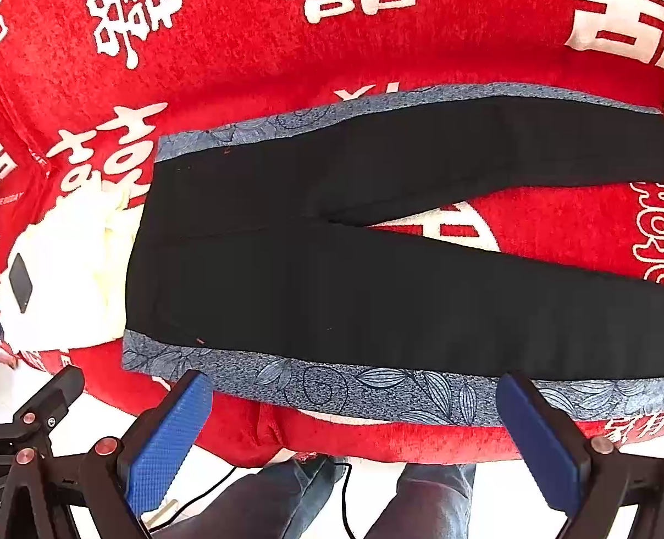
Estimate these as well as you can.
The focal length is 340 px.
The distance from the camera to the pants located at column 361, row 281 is 34.3 centimetres.
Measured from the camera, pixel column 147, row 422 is 8.5 centimetres away.
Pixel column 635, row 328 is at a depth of 25.1 centimetres.
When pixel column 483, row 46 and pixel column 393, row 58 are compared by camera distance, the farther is pixel column 393, row 58.
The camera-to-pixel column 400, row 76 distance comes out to 43.0 centimetres.
